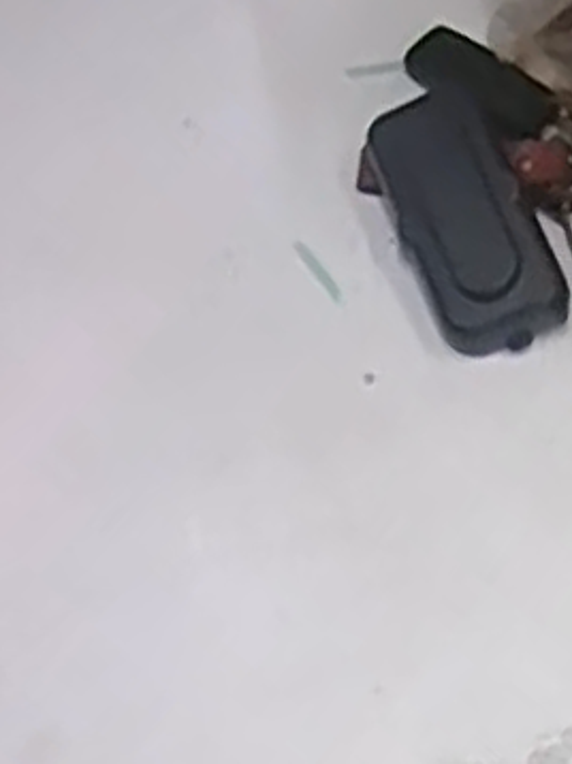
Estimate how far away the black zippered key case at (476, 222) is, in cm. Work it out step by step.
Edge pixels: (395, 107), (529, 344)
True size ≈ 10.5 cm
Apparent size = sqrt((529 - 395)^2 + (344 - 107)^2) = 272 px
Focal length ≈ 1330 px
Depth = focal length * true size / apparent size = 1330 * 10.5 / 272 = 51.3 cm
